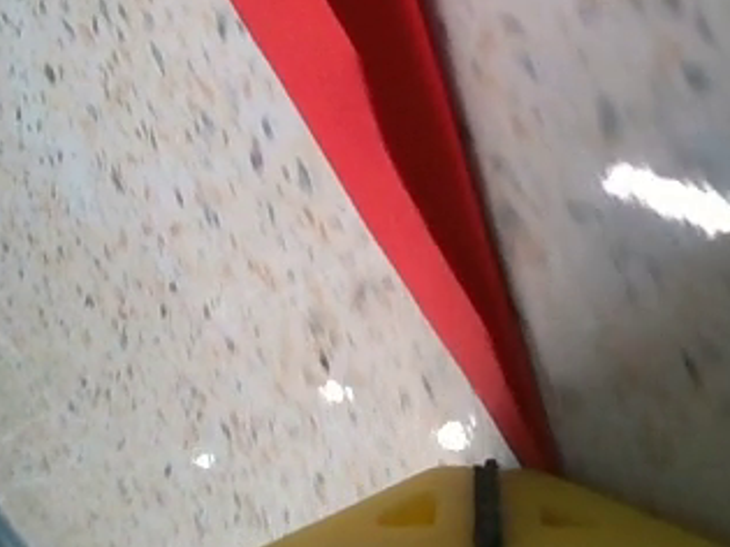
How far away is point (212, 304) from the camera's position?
14.1 cm

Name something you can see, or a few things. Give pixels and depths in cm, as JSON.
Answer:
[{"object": "folded paper", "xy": [325, 10], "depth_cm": 8.1}]

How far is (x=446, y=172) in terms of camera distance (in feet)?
0.268

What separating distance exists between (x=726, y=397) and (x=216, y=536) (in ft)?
0.411

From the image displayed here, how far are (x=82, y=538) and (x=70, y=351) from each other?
7.8cm

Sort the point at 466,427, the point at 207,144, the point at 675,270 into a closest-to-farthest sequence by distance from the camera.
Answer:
the point at 675,270, the point at 466,427, the point at 207,144

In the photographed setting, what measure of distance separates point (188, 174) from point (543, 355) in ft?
0.213

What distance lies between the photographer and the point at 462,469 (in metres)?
0.091

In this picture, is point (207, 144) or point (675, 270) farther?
point (207, 144)

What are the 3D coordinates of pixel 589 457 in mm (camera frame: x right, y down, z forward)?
(21, 17, 86)

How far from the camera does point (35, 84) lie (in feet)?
0.543

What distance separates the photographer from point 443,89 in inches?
3.26

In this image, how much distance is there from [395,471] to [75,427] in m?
0.131

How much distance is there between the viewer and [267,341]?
0.428 feet

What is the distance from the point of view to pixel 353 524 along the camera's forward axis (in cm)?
8.0

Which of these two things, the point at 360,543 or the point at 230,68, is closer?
the point at 360,543

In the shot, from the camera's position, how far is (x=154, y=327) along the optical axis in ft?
0.532

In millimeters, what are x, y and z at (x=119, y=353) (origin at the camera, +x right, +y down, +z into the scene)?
(-46, 15, 183)
